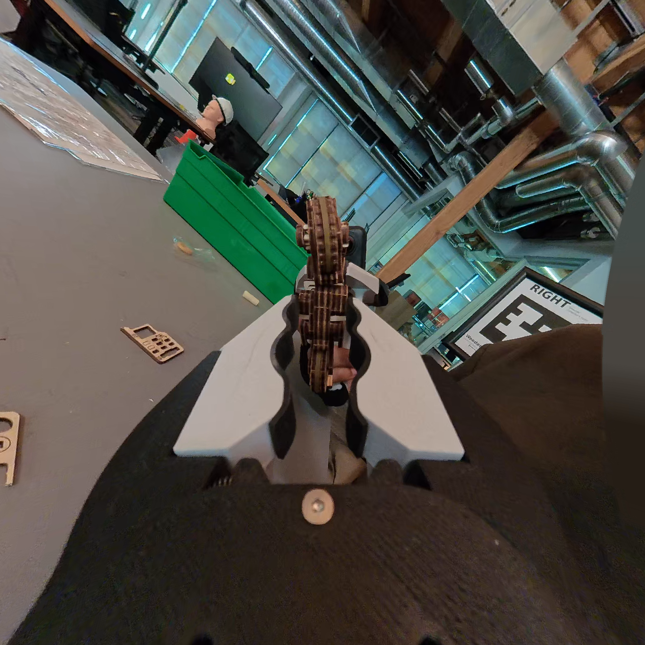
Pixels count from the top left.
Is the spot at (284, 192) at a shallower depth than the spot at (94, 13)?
Yes.
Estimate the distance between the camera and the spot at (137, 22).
4.31 meters.
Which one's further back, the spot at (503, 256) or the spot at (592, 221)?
The spot at (503, 256).
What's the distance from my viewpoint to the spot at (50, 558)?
0.10 meters.
